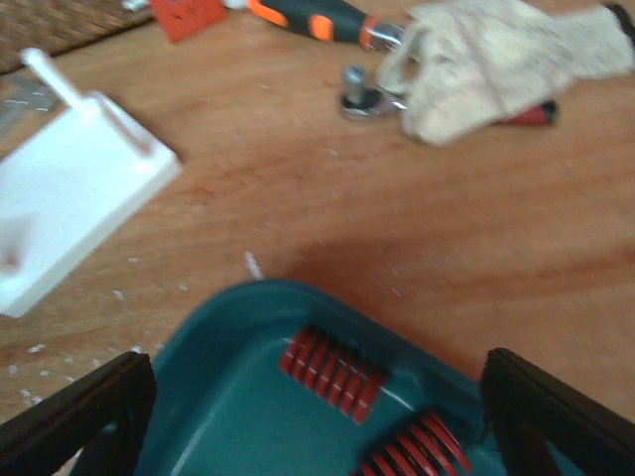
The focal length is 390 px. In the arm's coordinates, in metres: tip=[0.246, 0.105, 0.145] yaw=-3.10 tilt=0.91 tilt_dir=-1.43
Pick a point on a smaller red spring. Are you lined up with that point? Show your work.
Smaller red spring: at (324, 366)
Spot straight below the gripper: (349, 392)
Offset right in the picture ≈ -0.011 m
Offset up in the picture ≈ 0.012 m
Picture right, in the arm's axes = (cos(yaw), sin(yaw)) = (cos(-3.10), sin(-3.10)) = (-0.999, -0.042)
Picture up, in the arm's axes = (-sin(yaw), cos(yaw)) = (0.042, -0.999)
Move = offset right × picture right + offset up × picture up = -0.011 × (-0.999, -0.042) + 0.012 × (0.042, -0.999) = (0.011, -0.012) m
New position = tip + move = (0.246, 0.105) + (0.011, -0.012) = (0.257, 0.093) m
Length of the move = √(0.011² + (-0.012)²) = 0.016 m
Lined up (within 0.02 m)? 0.016 < 0.02, so yes
